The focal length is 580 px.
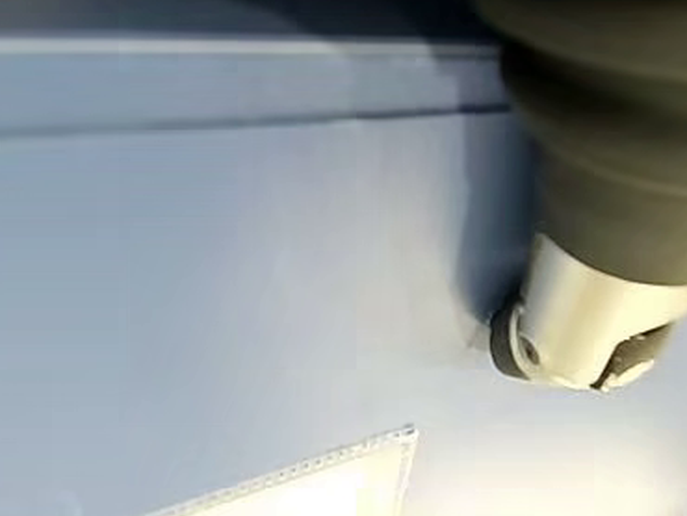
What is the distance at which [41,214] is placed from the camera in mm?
65

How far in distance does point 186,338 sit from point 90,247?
0.018m

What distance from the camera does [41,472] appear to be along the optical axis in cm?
8.7

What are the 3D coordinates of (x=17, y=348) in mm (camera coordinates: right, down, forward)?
(-40, 11, 73)

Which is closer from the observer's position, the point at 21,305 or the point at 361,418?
the point at 21,305

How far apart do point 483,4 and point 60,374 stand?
6.9 centimetres

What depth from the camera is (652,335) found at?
0.284 ft

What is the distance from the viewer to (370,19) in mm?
69

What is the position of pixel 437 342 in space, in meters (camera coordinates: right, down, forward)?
(0.016, 0.014, 0.097)

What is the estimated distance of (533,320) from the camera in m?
0.090

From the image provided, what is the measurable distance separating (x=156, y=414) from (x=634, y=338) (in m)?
0.073

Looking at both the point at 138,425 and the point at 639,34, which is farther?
the point at 138,425

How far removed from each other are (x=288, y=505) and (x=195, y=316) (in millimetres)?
54

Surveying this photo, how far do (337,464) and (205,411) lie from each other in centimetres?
3.3

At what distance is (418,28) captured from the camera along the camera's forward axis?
69mm

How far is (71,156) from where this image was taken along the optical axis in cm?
6.3

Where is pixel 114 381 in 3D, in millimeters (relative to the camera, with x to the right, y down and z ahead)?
(-31, 17, 80)

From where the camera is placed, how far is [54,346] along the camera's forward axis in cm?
7.4

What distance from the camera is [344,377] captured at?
9.4 cm

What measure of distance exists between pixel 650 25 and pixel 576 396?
0.287 feet
